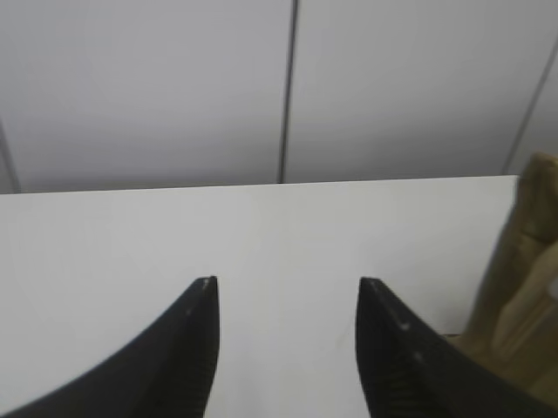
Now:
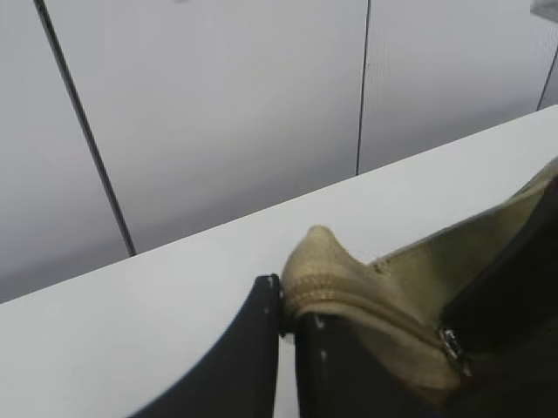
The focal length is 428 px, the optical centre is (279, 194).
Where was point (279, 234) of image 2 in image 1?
[418, 198]
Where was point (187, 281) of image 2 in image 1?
[330, 209]
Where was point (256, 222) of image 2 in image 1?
[398, 184]
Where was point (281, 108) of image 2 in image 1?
[444, 93]
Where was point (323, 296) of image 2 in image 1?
moved
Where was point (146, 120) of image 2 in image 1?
[327, 71]
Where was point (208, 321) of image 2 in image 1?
[346, 241]
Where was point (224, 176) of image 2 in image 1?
[372, 143]
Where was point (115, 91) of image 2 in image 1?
[313, 38]
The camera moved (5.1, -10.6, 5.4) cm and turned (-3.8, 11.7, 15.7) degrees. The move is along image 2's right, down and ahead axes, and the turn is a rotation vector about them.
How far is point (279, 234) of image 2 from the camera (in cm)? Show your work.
Same point in image 1: (418, 198)
Lens distortion: small
Without the rotation = (418, 198) rotated by (3.8, -11.7, -15.7) degrees = (320, 146)
Shift in y = 146 - 234 = -88 px
Pixels from centre = 146 - 194 = -48 px
Depth = (focal length * move down - pixels from centre * move ahead) / shift = (428 * (-10.6) - (-48) * 5.4) / (-88) = (-4536.8 - (-259.2)) / (-88) = -4277.6 / (-88) = 48.6 cm
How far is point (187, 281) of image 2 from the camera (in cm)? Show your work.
Same point in image 1: (330, 209)
Lens distortion: small
Without the rotation = (330, 209) rotated by (3.8, -11.7, -15.7) degrees = (242, 178)
Shift in y = 178 - 281 = -103 px
Pixels from centre = 178 - 194 = -16 px
Depth = (focal length * move down - pixels from centre * move ahead) / shift = (428 * (-10.6) - (-16) * 5.4) / (-103) = (-4536.8 - (-86.4)) / (-103) = -4450.4 / (-103) = 43.2 cm
